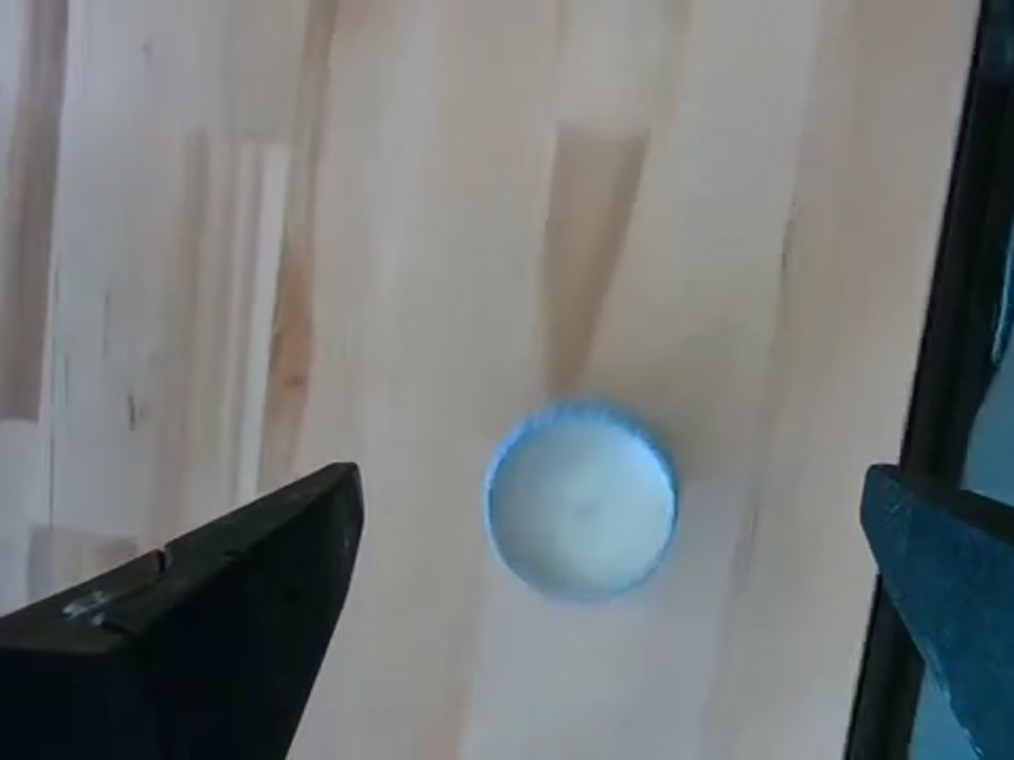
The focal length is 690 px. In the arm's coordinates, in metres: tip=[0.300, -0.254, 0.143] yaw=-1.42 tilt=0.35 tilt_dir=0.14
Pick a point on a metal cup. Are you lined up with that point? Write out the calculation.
Metal cup: at (579, 497)
Where the gripper would land: (581, 448)
Error right in the picture ~ 0.000 m
Error up in the picture ~ -0.016 m
Picture right, in the arm's axes = (cos(yaw), sin(yaw)) = (cos(-1.42), sin(-1.42)) = (0.150, -0.989)
Picture up, in the arm's axes = (-sin(yaw), cos(yaw)) = (0.989, 0.150)
Move = error right * picture right + error up * picture up = 0.000 * (0.150, -0.989) + (-0.016) * (0.989, 0.150) = (-0.016, -0.002) m
Goal = tip + move = (0.300, -0.254) + (-0.016, -0.002) = (0.284, -0.256) m
Length of the move = sqrt((-0.016)**2 + (-0.002)**2) = 0.016 m
Lined up (within 0.02 m)? 0.016 < 0.02, so yes
